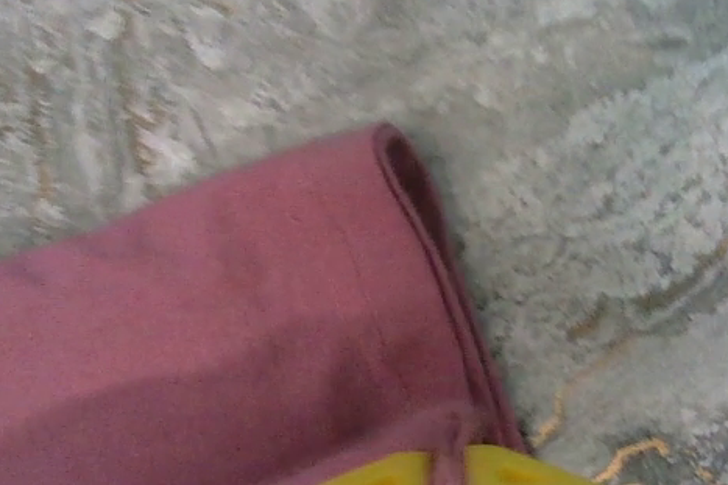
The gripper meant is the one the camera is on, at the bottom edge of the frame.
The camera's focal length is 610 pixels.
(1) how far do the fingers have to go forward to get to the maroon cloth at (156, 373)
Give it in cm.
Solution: Approximately 4.2cm.
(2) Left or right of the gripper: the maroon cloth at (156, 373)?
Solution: Left, that's it.
